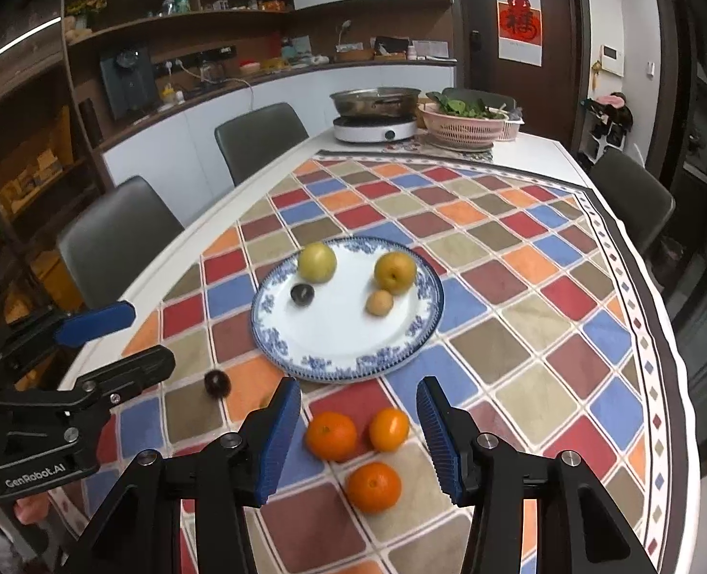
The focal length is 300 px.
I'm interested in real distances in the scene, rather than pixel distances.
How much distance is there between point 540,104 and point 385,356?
2.39 meters

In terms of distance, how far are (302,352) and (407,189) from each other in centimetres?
38.8

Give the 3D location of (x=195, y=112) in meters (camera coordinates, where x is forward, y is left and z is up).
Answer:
(0.935, 0.638, 0.717)

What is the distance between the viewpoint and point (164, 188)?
916 millimetres

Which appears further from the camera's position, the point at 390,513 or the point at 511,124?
the point at 511,124

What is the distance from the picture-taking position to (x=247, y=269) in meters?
0.41

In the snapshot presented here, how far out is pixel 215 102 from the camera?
1.01 meters

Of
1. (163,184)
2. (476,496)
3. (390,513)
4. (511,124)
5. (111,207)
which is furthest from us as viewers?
(163,184)

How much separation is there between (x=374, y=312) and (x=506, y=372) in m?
0.15

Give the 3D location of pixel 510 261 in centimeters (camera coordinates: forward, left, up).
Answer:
(36.9, -21.5, 3.7)

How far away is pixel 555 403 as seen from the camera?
0.22 metres

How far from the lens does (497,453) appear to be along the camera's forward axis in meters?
0.07

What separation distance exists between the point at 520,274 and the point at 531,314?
69 millimetres

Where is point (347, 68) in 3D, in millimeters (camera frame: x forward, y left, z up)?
(1584, 46, 1448)

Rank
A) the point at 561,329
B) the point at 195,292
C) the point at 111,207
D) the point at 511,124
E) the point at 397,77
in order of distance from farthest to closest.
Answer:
the point at 397,77, the point at 511,124, the point at 111,207, the point at 195,292, the point at 561,329

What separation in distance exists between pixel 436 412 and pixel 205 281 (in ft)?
1.33

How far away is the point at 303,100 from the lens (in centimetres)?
155.8

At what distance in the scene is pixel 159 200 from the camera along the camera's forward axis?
762 mm

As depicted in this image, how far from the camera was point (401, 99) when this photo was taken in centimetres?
66.0

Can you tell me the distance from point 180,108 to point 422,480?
1.31m

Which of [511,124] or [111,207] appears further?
[511,124]

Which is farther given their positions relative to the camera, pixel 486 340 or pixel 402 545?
pixel 486 340

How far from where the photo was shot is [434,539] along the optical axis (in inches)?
6.18
